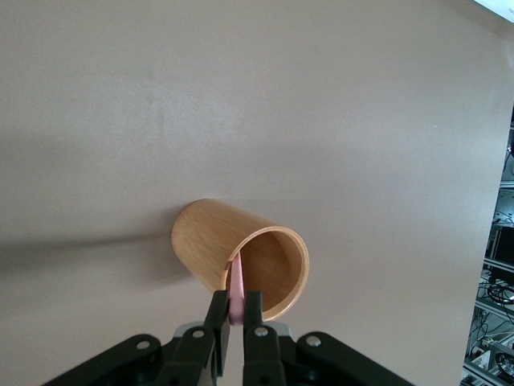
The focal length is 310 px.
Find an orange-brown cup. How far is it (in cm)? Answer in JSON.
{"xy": [213, 236], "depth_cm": 25.7}
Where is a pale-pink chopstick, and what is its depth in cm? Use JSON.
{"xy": [238, 283], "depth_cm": 17.8}
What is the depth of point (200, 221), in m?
0.287
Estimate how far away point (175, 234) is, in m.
0.316
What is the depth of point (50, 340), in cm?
28.5
